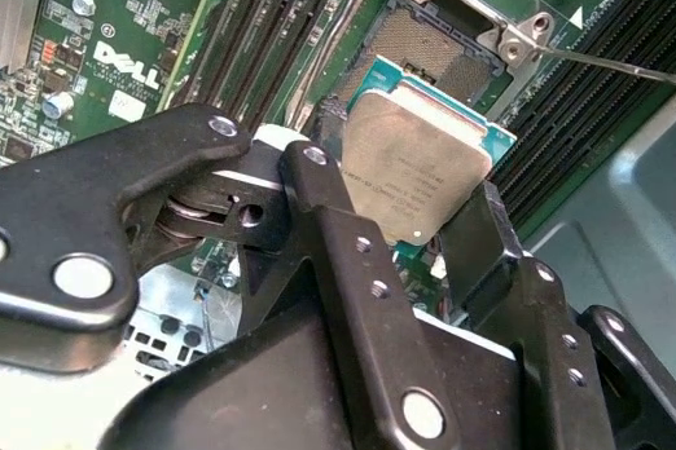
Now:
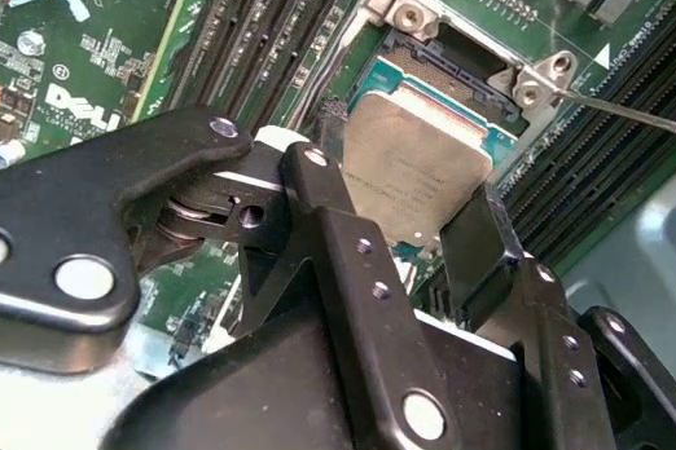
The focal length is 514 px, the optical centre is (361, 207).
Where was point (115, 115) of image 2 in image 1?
[153, 70]
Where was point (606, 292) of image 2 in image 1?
[583, 231]
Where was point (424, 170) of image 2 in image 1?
moved
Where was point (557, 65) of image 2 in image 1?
[537, 25]
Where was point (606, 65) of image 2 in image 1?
[580, 25]
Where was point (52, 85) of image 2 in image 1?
[100, 43]
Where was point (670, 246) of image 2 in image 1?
[637, 187]
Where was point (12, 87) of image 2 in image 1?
[65, 44]
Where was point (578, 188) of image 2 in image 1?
[557, 136]
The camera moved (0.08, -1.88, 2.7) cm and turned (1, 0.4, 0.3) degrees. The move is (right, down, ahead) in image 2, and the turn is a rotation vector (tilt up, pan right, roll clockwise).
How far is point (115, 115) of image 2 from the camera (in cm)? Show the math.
Same point in image 1: (153, 70)
Lens distortion: small
Without the rotation = (153, 70) rotated by (-1, -0.4, -0.3) degrees = (149, 80)
Shift in y = 80 - 115 = -35 px
Pixels from centre = 80 - 207 = -127 px
Depth = (focal length · move down - pixels from centre · move ahead) / shift = (514 · (-1.88) - (-127) · 2.7) / (-35) = (-966.32 - (-342.9)) / (-35) = -623.42 / (-35) = 17.8 cm
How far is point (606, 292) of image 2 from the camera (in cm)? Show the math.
Same point in image 1: (583, 231)
Lens distortion: small
Without the rotation = (583, 231) rotated by (-1, -0.4, -0.3) degrees = (579, 239)
Shift in y = 239 - 292 = -53 px
Pixels from centre = 239 - 207 = 32 px
Depth = (focal length · move down - pixels from centre · move ahead) / shift = (514 · (-1.88) - 32 · 2.7) / (-53) = (-966.32 - 86.4) / (-53) = -1052.72 / (-53) = 19.9 cm
